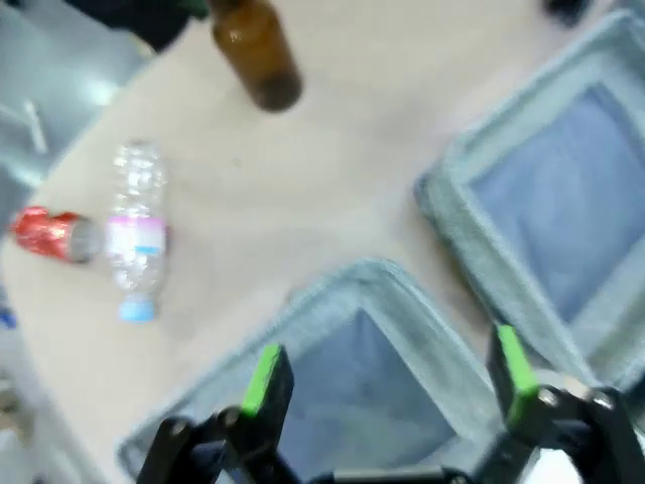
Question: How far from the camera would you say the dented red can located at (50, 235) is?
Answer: 0.314 metres

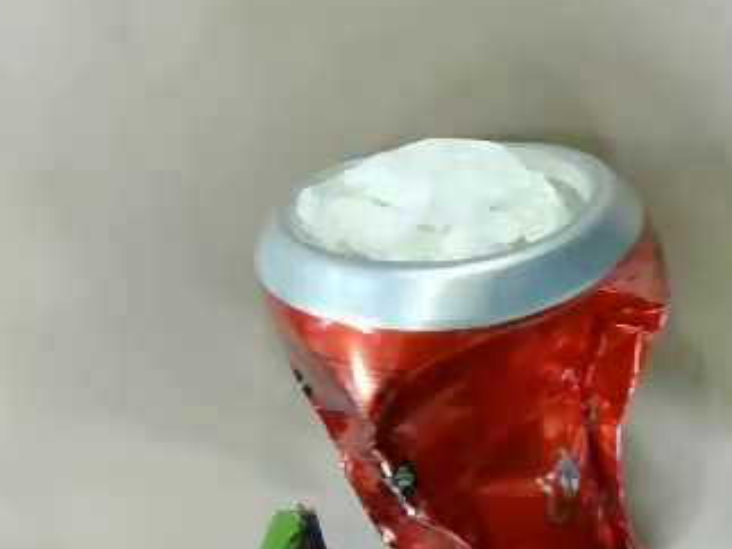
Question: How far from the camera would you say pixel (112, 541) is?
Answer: 0.185 metres

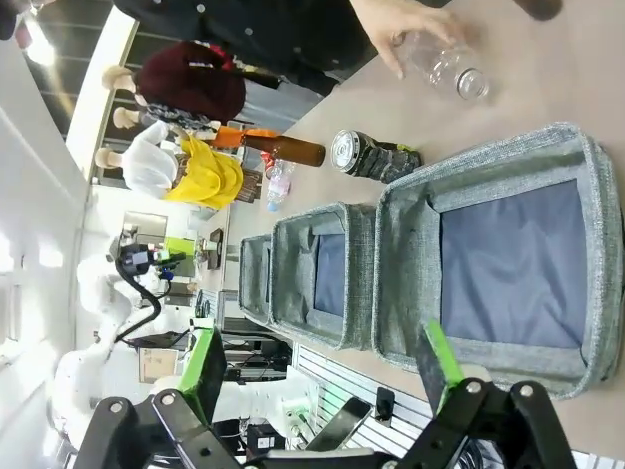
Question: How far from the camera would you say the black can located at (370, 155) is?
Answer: 0.463 metres

